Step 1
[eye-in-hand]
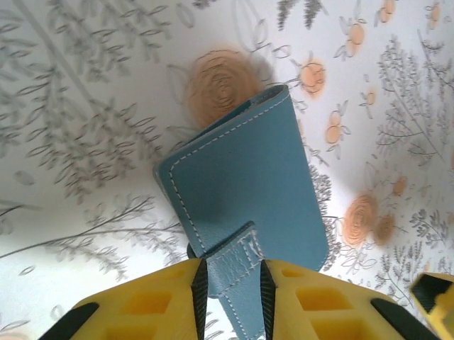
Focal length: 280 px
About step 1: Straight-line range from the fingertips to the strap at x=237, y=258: two centimetres.
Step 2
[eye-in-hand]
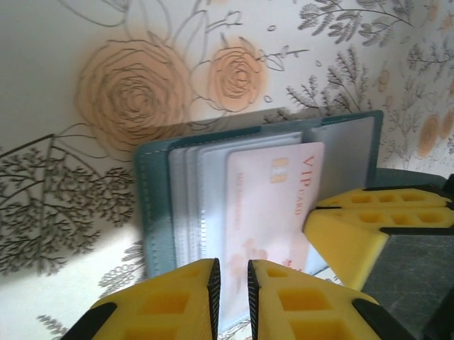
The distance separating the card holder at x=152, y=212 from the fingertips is four centimetres.
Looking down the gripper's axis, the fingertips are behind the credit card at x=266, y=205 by four centimetres.
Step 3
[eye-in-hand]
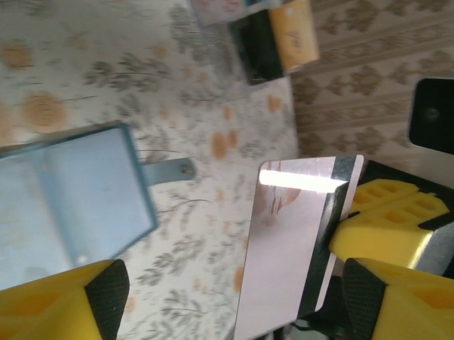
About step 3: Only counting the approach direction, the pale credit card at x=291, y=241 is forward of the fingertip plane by two centimetres.
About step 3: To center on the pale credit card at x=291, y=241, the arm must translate right.
